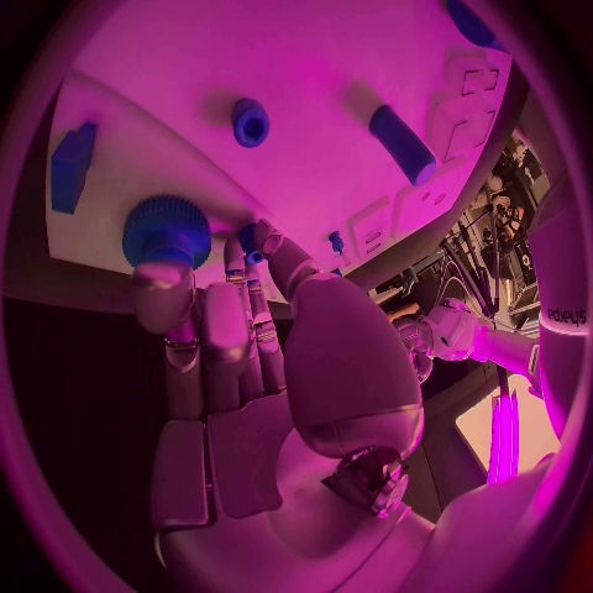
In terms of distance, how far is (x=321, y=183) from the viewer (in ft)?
0.335

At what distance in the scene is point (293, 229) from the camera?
13.9cm

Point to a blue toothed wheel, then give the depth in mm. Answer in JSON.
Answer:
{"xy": [164, 227], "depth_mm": 73}

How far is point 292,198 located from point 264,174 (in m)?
0.028

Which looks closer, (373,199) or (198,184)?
(198,184)

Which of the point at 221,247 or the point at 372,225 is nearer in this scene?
the point at 221,247

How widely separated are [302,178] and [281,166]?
0.018 meters

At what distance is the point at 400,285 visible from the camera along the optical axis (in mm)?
1374

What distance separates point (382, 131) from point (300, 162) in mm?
46

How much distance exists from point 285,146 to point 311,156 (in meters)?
0.018

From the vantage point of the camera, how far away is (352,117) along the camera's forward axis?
6.2 cm

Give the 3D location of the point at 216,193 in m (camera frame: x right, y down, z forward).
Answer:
(-0.045, -0.049, 0.086)

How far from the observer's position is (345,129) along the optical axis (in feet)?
0.222

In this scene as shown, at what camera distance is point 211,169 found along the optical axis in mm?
73

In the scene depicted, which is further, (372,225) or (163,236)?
(372,225)

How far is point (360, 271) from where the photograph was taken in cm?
35.4

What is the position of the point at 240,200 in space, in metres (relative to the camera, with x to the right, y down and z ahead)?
(-0.033, -0.049, 0.098)

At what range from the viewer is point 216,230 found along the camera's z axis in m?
0.110
